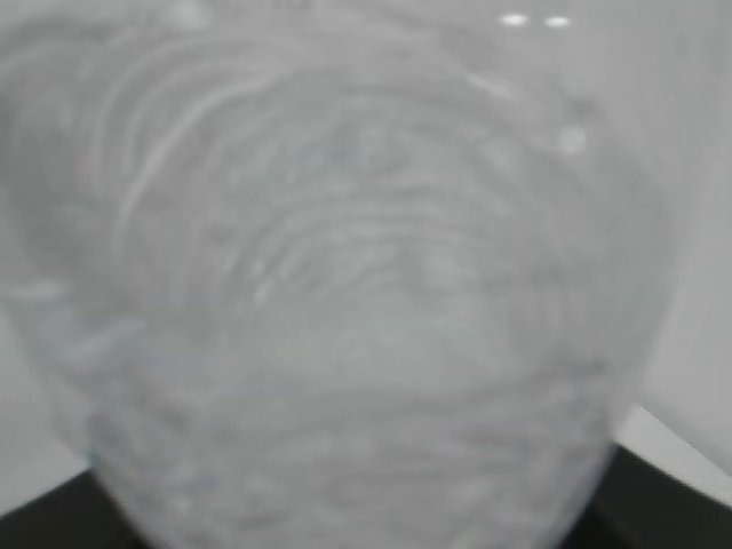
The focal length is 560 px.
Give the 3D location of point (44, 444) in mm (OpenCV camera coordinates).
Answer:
(-160, 94, 279)

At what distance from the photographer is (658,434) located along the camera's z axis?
0.43 m

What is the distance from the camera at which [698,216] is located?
15.08 inches

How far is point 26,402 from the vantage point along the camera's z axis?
293 millimetres

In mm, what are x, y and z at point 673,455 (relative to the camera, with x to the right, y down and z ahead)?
(227, 151, 422)

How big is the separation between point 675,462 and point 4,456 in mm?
429

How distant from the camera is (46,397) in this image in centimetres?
29.7

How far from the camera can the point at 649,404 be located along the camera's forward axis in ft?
1.48

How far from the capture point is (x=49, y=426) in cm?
28.7

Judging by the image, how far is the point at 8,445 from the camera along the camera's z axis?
0.896 ft

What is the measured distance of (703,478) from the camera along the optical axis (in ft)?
1.35

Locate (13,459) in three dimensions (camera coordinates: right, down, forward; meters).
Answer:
(-0.170, 0.098, 0.269)

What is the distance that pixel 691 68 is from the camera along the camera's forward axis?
0.36m
